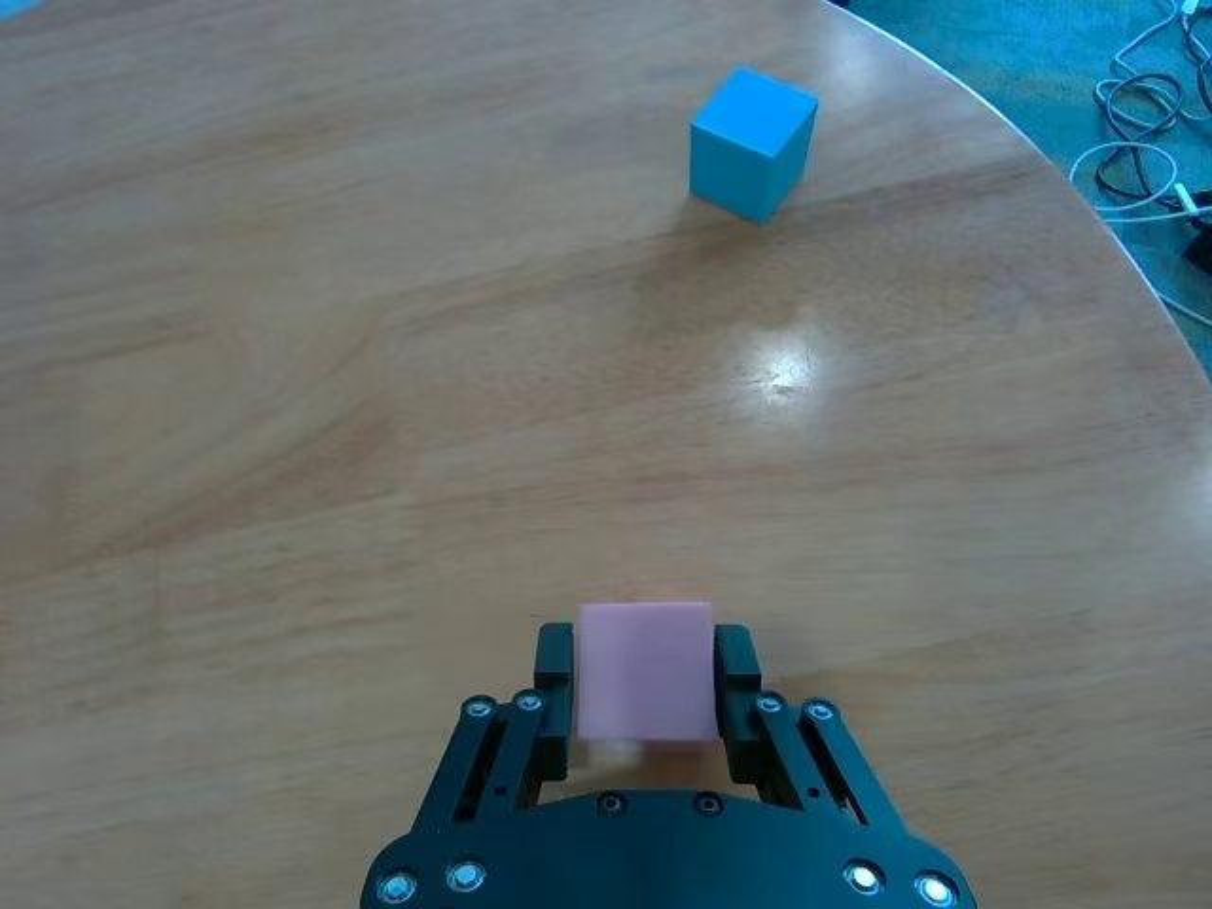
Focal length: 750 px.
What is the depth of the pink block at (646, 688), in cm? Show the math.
True size ≈ 3.0 cm
Edges: (646, 603), (646, 741)
Size in the image = 741 − 603 = 138 px
Distance from the camera = focal length × true size / size in the image = 750 × 3.0 / 138 = 16.3 cm
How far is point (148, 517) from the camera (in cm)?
22.7
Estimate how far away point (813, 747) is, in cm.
13.9
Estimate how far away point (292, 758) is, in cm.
19.3
